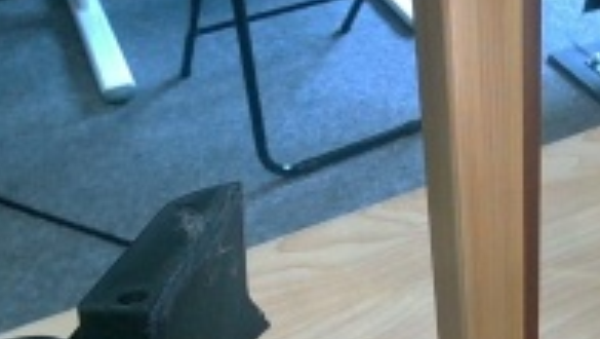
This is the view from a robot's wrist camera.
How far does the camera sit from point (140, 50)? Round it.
The camera is 156 cm from point (140, 50).

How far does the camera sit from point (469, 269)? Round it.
The camera is 14 cm from point (469, 269).

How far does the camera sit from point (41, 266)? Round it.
The camera is 112 cm from point (41, 266).

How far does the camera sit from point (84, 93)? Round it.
The camera is 145 cm from point (84, 93).

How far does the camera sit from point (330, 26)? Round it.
The camera is 165 cm from point (330, 26).

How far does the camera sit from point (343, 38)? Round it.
The camera is 161 cm from point (343, 38).

